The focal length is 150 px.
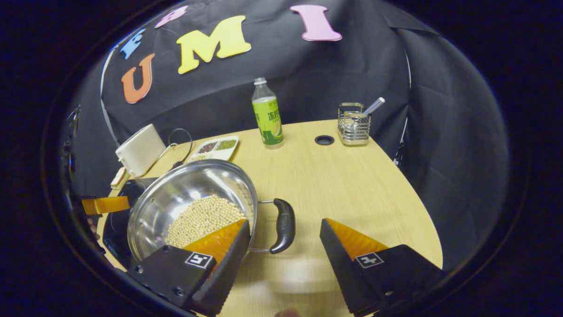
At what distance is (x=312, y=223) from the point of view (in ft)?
0.707

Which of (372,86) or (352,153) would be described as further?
(372,86)

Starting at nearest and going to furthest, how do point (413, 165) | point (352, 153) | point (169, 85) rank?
point (352, 153) < point (169, 85) < point (413, 165)

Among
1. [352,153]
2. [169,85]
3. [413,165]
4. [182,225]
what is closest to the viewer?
[182,225]

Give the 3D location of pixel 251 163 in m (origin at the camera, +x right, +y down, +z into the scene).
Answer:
(-0.079, 0.014, 0.388)

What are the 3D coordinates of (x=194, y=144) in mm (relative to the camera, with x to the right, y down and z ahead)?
(-370, -70, 567)

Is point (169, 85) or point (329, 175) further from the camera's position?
point (169, 85)

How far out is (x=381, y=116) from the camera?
627 millimetres

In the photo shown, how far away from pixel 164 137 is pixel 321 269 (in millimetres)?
950

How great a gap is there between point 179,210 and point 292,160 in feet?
0.978

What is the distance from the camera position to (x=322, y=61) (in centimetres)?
52.8

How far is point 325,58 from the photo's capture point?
519 millimetres

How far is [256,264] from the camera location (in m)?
0.165

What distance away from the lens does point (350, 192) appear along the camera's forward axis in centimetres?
25.5

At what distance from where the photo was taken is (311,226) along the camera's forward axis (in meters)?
0.211

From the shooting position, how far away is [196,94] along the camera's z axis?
0.579 meters

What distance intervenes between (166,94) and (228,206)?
74.5 cm

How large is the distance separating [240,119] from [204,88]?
25.3cm

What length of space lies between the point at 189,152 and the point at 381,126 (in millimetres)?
906

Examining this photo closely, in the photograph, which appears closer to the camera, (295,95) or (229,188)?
(229,188)

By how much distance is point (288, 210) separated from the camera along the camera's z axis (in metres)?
0.161

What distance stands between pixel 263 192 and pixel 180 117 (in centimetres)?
67.2

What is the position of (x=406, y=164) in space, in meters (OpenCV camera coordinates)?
(0.701, 0.027, 0.636)
